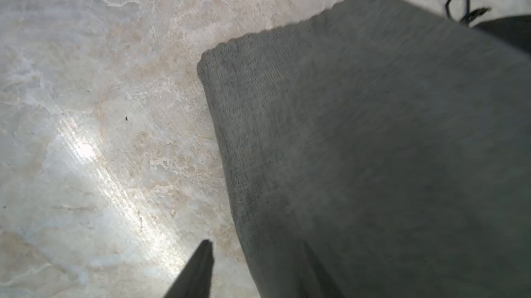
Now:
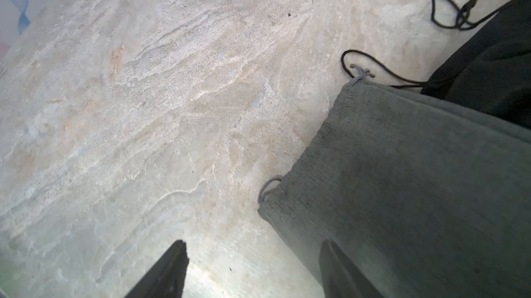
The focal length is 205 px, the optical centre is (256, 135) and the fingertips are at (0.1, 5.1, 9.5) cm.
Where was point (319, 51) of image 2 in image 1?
out of view
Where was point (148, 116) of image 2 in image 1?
out of view
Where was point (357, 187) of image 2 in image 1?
[319, 89]
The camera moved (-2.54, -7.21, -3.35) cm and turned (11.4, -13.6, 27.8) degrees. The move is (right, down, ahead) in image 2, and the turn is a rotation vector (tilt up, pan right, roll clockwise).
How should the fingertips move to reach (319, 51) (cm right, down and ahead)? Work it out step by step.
Same point in image 1: out of view, so can't triangulate
Depth ≈ 28.3 cm
Right of the camera ≈ 8.8 cm
Down from the camera ≈ -10.9 cm
Offset = (right, down, depth) − fingertips = (8.8, -10.9, 28.3) − (0.1, 5.1, 9.5) = (8.7, -16.0, 18.8) cm
If I closed now, would that point be between the fingertips? no
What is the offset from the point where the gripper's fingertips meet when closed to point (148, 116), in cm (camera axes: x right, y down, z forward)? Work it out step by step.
Same point in image 1: out of view, so can't triangulate
Depth ≈ 28.1 cm
Right of the camera ≈ -14.7 cm
Down from the camera ≈ -2.4 cm
Offset = (right, down, depth) − fingertips = (-14.7, -2.4, 28.1) − (0.1, 5.1, 9.5) = (-14.8, -7.5, 18.6) cm
If I closed now, would that point be between the fingertips? no
